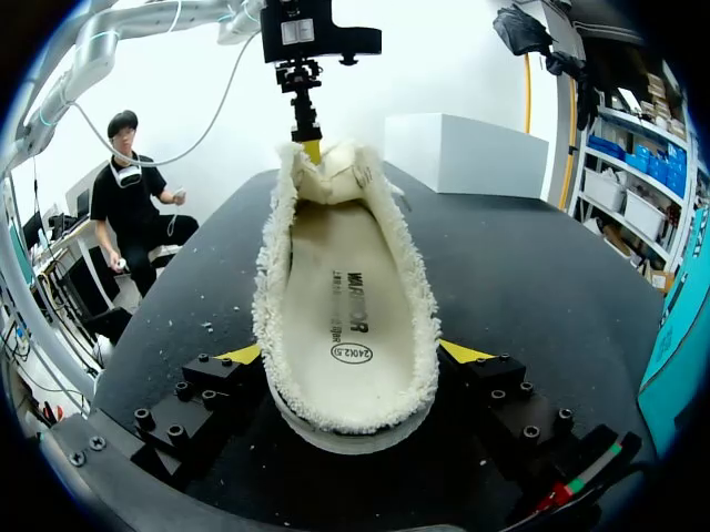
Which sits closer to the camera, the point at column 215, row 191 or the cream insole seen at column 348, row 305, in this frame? the cream insole seen at column 348, row 305
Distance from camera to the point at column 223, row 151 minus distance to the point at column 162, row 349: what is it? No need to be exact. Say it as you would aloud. one hundred thirteen centimetres
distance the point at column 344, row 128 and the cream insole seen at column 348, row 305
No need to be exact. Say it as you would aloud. one hundred fifty-two centimetres
